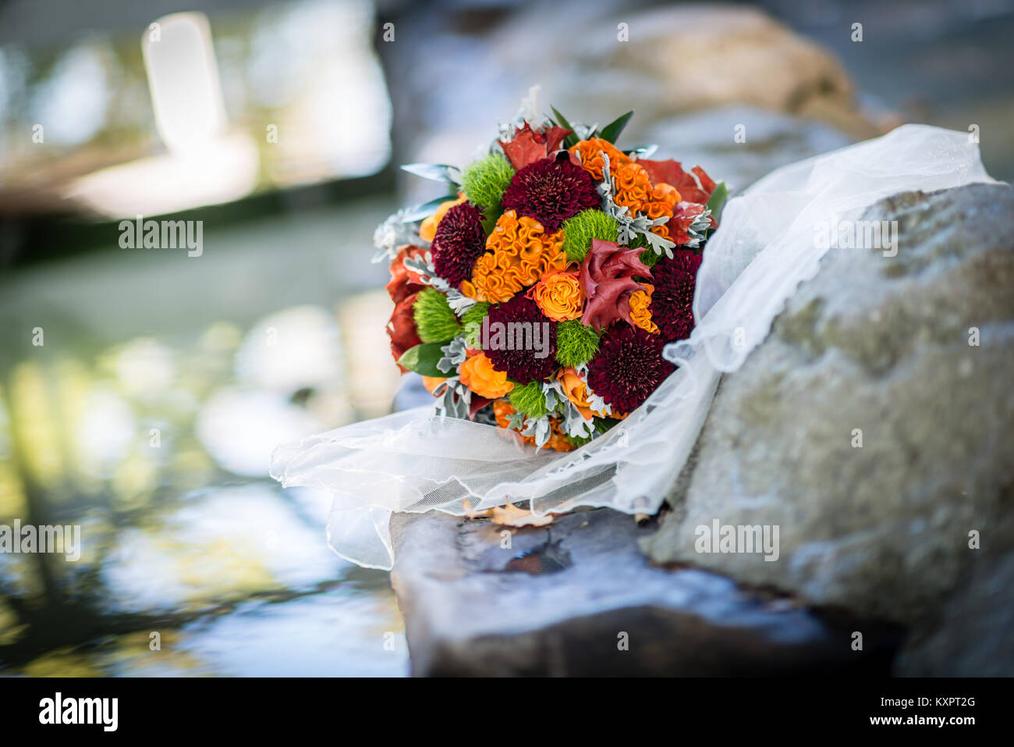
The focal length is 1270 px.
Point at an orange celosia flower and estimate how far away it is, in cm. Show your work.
Location: (514, 259)
Edge pixels: (466, 296), (561, 229)
Apparent span = √((561 - 466)² + (296 - 229)²) = 116 px
Real span ≈ 8.6 cm
Distance = focal length × real span / apparent span = 1270 × 8.6 / 116 = 94.2 cm
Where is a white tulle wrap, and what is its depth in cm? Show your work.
Location: (671, 414)
Edge pixels: (337, 551), (976, 145)
Apparent span = √((976 - 337)² + (551 - 145)²) = 757 px
Real span ≈ 56.8 cm
Distance = focal length × real span / apparent span = 1270 × 56.8 / 757 = 95.3 cm
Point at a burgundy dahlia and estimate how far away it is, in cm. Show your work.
Location: (551, 192)
Edge pixels: (503, 197), (594, 188)
Apparent span = √((594 - 503)² + (197 - 188)²) = 91 px
Real span ≈ 6.9 cm
Distance = focal length × real span / apparent span = 1270 × 6.9 / 91 = 96.3 cm
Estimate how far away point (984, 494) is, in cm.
78.5
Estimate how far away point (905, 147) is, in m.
0.950
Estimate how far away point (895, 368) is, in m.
0.799
